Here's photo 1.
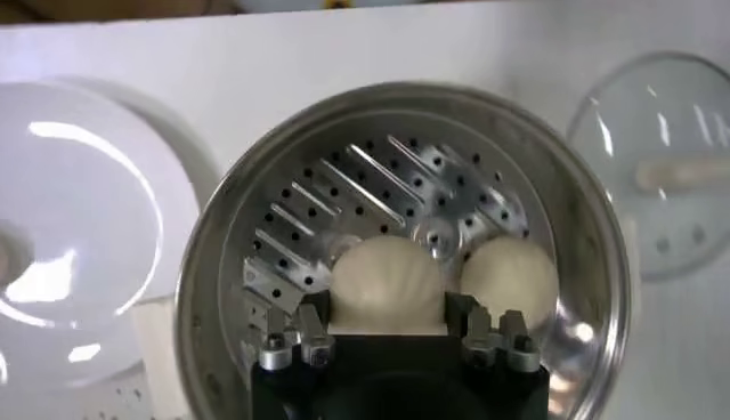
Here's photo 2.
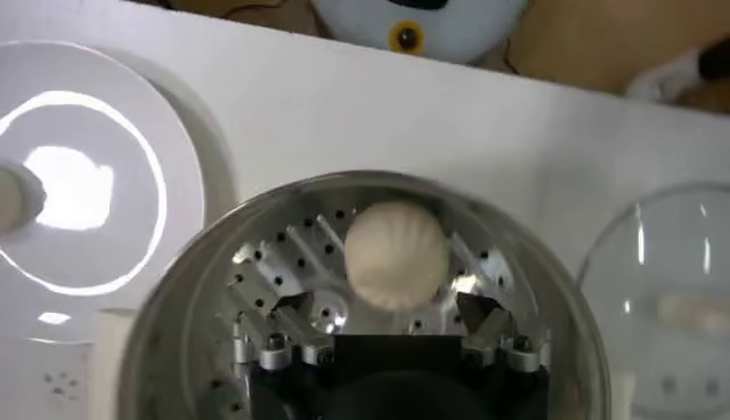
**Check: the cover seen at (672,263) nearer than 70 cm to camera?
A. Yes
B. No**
A.

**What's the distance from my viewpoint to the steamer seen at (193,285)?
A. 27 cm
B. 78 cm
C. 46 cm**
A.

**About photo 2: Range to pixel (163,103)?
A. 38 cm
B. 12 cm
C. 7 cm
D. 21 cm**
A.

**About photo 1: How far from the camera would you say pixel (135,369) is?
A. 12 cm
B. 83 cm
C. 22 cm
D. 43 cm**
D.

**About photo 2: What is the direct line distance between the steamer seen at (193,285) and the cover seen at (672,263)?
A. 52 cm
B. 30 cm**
A.

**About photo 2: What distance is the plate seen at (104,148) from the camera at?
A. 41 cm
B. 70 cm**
A.

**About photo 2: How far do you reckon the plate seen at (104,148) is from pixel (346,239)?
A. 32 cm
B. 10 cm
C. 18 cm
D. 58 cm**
A.

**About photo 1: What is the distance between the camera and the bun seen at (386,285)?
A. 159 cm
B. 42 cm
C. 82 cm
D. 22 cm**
D.

